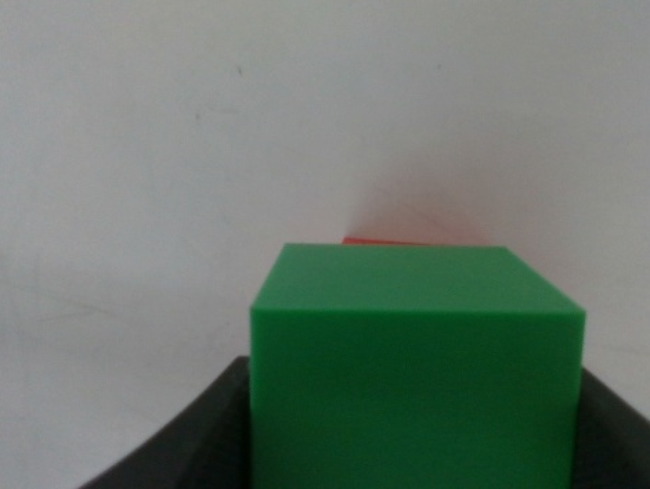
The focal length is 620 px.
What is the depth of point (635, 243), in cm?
21.0
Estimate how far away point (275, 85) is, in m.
0.203
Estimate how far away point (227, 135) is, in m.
0.206
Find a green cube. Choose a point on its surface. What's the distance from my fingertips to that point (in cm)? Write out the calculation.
Where the fingertips would meet: pixel (403, 405), depth ≈ 11.9 cm
Green cube: pixel (418, 338), depth ≈ 10.8 cm
Forward = object depth - fingertip depth = 10.8 - 11.9 = -1.1 cm
Right of the fingertips ≈ 0.2 cm
Down from the fingertips ≈ -1.4 cm
Straight-line distance = √(forward² + right² + down²) = √((-1.1)² + 0.2² + (-1.4)²) = 1.8 cm
